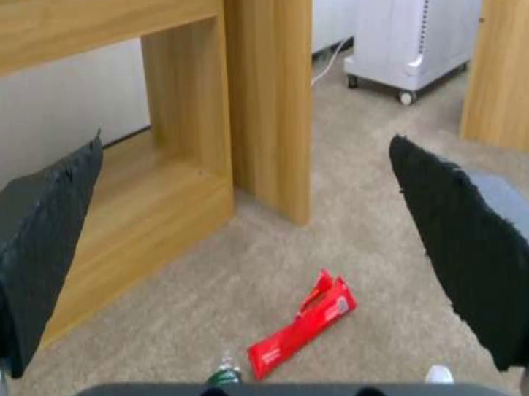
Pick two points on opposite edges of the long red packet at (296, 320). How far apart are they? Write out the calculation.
Physical size ≈ 21.4 cm
Opposite edges: (248, 358), (346, 283)
Size in the image = √((346 − 248)² + (358 − 283)²) = 123 px
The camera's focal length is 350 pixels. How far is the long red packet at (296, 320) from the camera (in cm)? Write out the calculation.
Depth = focal length × physical size ÷ size in the image = 350 × 21.4 ÷ 123 = 60.9 cm
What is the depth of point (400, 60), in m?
1.31
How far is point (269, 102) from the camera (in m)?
0.82
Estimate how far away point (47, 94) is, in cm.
103.8
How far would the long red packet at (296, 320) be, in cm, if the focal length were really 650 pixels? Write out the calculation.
Depth = focal length × physical size ÷ size in the image = 650 × 21.4 ÷ 123 = 113.1 cm
